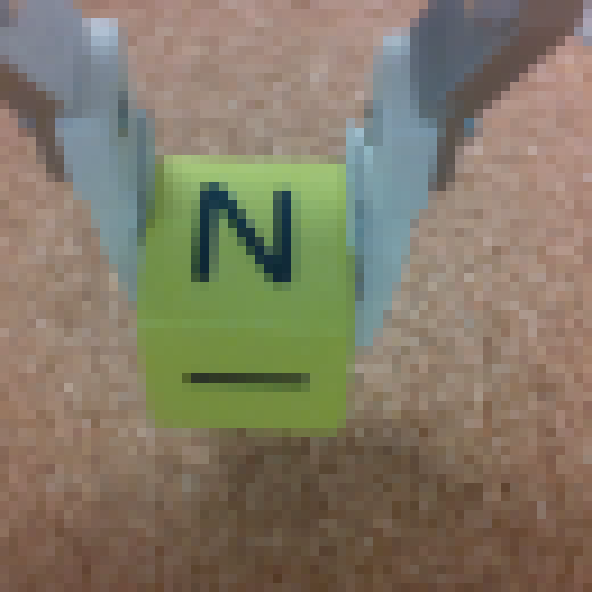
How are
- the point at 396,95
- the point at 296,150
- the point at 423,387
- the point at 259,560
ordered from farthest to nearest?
the point at 296,150 → the point at 423,387 → the point at 259,560 → the point at 396,95

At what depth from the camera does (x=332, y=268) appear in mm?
162

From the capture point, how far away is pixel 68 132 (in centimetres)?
14.2

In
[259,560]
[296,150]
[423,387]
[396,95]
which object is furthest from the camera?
[296,150]

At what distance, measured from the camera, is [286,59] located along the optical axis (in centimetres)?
30.0

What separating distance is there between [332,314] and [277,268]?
0.040ft

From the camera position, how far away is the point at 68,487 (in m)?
0.211

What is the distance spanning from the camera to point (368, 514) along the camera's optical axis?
205mm

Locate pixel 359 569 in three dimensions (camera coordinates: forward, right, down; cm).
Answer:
(19.8, 1.3, 5.6)

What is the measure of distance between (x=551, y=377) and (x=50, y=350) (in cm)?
12.0

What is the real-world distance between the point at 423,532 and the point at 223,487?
4.4 centimetres

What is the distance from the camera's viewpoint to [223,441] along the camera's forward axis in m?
0.217

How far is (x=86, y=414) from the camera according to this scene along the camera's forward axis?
0.223 m

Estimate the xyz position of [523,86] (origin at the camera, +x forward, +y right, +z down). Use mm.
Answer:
(287, 68, -62)

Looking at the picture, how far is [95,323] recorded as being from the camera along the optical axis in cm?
23.9

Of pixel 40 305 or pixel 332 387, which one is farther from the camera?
pixel 40 305

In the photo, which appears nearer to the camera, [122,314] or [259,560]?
[259,560]

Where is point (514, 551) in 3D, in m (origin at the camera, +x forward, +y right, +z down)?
(0.200, 0.045, 0.052)

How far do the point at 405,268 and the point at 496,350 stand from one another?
0.033 m

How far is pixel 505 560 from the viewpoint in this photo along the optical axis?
0.199 m

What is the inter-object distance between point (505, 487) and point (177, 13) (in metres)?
0.192

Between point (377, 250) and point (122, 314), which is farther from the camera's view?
point (122, 314)
